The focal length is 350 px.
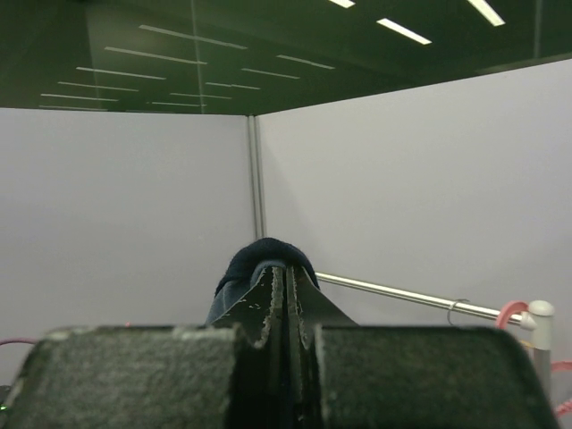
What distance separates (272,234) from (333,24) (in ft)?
8.315

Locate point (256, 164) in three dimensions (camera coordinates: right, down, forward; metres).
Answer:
(-0.102, -0.170, 1.096)

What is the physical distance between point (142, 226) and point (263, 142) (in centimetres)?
42.5

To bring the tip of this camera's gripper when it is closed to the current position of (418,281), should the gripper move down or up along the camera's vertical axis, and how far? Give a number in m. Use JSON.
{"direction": "down", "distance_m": 0.120}

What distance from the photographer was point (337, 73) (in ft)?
10.160

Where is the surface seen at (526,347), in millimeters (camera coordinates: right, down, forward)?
(338, 183, 492)

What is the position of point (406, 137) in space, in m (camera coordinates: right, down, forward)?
(0.253, -0.176, 0.758)

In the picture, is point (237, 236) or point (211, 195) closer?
point (211, 195)

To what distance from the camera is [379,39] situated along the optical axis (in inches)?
119.23

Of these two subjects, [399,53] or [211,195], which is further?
[399,53]

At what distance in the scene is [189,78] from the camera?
2.537 metres

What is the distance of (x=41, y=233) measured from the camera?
75.1cm

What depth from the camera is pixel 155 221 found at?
0.921 m

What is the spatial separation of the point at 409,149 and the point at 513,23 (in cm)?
248.0

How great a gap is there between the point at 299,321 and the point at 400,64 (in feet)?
11.245

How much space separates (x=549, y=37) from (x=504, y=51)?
0.884 feet

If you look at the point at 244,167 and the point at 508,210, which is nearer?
the point at 508,210

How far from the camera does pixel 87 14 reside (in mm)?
2155

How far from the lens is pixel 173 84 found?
8.126 feet

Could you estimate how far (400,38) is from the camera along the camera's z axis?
9.862 feet

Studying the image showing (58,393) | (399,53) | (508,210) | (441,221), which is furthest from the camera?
(399,53)

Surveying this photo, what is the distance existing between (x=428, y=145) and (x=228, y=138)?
0.580m

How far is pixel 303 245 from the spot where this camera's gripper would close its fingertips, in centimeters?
85.3

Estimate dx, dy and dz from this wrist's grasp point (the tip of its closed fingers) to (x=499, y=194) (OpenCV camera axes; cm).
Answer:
(39.3, -6.4, 49.8)

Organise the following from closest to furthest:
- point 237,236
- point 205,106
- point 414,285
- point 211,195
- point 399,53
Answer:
point 414,285, point 211,195, point 237,236, point 205,106, point 399,53

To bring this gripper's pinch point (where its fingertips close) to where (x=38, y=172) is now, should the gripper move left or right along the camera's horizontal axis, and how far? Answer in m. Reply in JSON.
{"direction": "left", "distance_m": 0.533}

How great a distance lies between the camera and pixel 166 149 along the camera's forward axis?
92.8 cm
